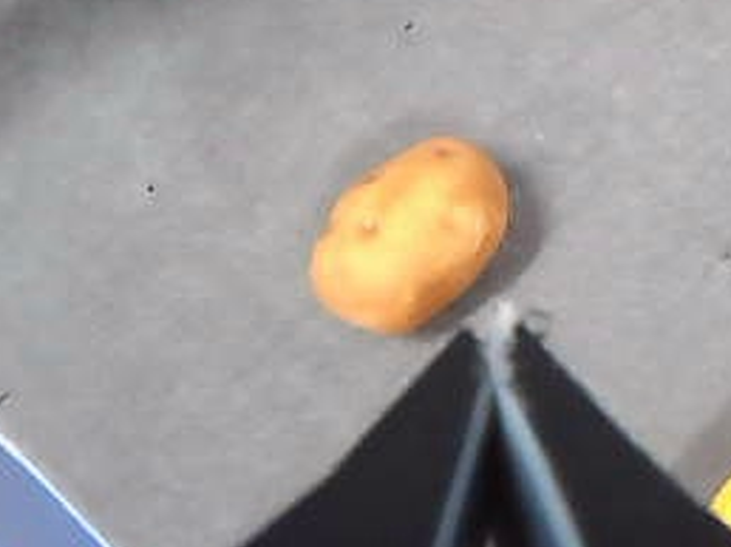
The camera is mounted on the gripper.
Give the 3D distance separating the point at (x=307, y=41) and the point at (x=446, y=276). I need it in mm. A rough figure will do. Answer: 163
Give the 3D distance separating the point at (x=228, y=216) and the point at (x=225, y=109). I need it in mm. A rough figure will do. Answer: 57
Give the 3D distance separating the point at (x=182, y=321) and the point at (x=35, y=310). I need it in mm. A rough figure will do. Answer: 66
